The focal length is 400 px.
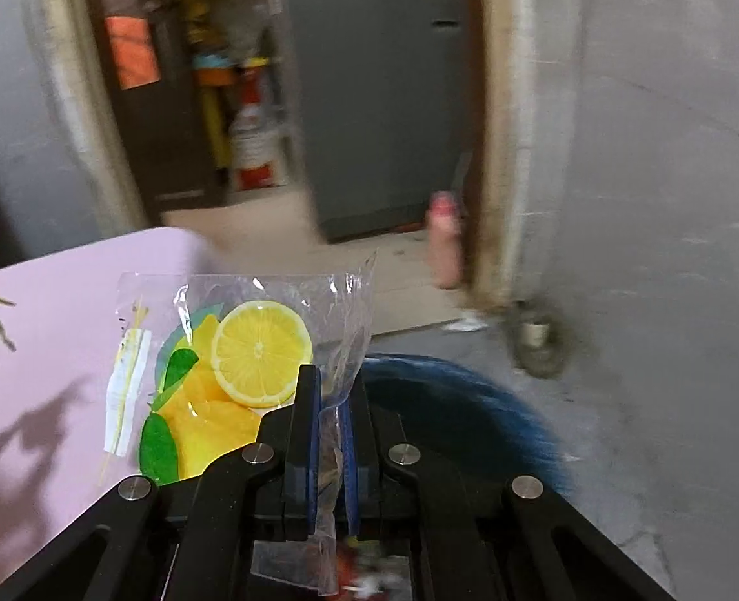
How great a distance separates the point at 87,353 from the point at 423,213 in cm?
103.1

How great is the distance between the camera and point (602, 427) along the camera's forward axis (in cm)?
64.3

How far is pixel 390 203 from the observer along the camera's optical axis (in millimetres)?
1091

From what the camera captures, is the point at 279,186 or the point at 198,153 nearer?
the point at 198,153

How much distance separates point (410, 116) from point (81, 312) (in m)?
0.907

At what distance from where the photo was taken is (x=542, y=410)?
2.289 feet

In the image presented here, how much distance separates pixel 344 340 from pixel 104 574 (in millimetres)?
105

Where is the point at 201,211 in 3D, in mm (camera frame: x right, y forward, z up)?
(-632, 1382, 335)

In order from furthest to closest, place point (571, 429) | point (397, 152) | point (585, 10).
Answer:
point (397, 152) > point (571, 429) > point (585, 10)

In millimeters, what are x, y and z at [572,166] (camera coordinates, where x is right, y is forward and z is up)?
(387, 643, 240)

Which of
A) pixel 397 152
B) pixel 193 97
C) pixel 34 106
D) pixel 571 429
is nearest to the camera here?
pixel 34 106

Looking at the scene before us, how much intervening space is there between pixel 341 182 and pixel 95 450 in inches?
37.54

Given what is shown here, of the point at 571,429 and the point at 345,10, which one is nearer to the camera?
the point at 571,429

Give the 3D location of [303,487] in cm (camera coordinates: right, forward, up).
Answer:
(-1.2, 7.3, -3.8)

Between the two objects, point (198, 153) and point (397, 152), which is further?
point (198, 153)

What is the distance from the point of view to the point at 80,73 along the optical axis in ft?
1.352

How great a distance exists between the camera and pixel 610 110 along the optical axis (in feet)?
1.620

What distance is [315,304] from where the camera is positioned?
0.467 feet

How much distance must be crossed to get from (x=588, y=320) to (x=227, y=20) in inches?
65.83

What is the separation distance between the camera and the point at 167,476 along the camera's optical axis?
0.399ft

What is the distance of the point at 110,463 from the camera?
5.08 inches

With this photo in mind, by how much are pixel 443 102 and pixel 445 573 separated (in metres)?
1.053

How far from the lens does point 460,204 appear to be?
93.9cm
